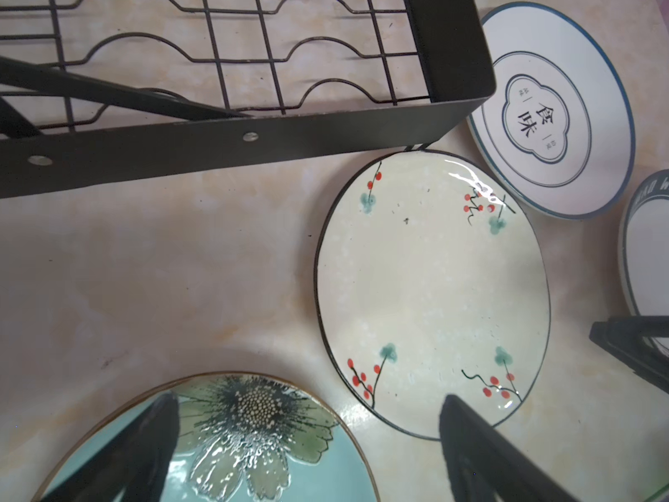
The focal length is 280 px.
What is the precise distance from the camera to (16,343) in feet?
0.465

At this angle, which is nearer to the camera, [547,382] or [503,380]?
[503,380]

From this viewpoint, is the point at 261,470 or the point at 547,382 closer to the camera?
the point at 261,470

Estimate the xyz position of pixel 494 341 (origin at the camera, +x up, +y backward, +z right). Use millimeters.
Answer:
(-69, -242, 128)

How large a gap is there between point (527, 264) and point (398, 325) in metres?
0.127

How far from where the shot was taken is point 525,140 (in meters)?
0.288

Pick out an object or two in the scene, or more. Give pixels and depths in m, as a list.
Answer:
- rack [307,134]: 0.165 m

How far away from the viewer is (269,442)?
0.176 meters

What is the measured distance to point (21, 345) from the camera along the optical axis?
0.468 ft

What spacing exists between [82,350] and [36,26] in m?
0.191

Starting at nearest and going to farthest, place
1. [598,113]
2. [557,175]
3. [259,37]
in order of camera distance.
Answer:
[259,37], [557,175], [598,113]

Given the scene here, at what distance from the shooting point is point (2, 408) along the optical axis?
0.137 metres

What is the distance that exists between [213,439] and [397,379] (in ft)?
0.420

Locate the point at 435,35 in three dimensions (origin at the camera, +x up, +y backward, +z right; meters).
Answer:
(0.150, -0.216, 0.074)

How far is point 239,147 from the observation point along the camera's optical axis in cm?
15.9

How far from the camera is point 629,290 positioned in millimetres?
277

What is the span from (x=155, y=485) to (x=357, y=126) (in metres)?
0.179

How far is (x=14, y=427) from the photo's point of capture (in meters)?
0.138
